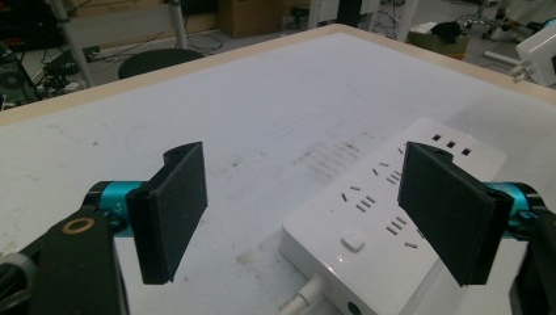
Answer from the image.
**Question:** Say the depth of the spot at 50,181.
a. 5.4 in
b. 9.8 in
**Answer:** b

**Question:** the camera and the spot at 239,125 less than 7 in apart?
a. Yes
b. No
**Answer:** b

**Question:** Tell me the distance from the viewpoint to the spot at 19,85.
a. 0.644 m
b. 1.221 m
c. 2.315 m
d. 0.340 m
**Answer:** b

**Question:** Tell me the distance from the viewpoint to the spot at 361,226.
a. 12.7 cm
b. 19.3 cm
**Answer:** b

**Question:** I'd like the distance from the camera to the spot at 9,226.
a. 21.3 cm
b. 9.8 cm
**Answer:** a

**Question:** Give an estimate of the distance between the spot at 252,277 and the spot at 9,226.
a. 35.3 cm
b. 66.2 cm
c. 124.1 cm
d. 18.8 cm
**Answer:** d

